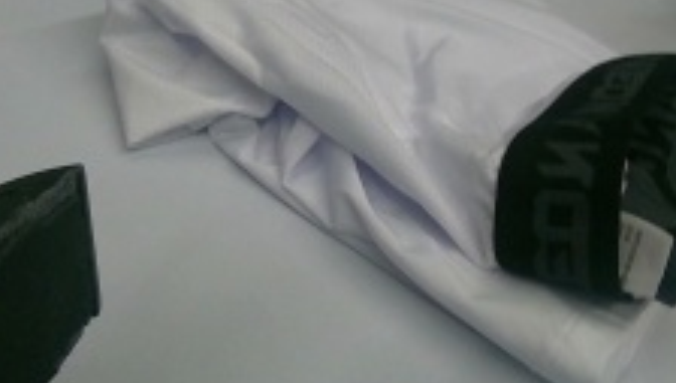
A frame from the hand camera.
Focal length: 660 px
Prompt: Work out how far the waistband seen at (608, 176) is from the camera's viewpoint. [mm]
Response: 188

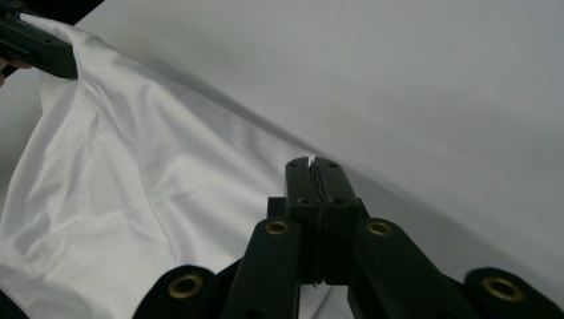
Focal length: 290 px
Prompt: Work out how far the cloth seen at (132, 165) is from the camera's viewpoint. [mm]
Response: 174

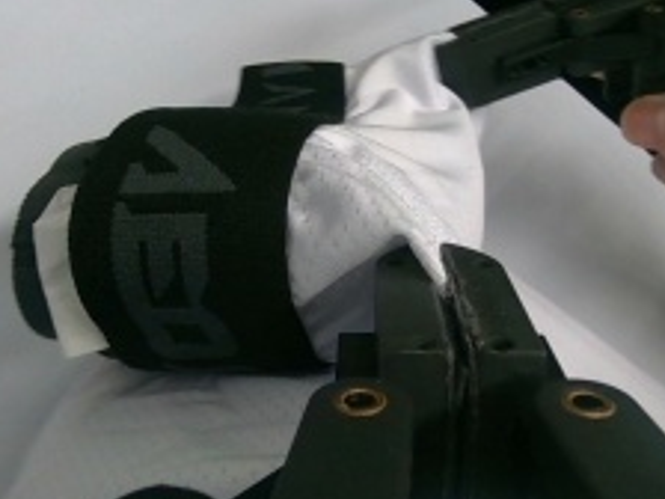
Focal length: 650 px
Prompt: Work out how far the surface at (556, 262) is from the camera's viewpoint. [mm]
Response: 299

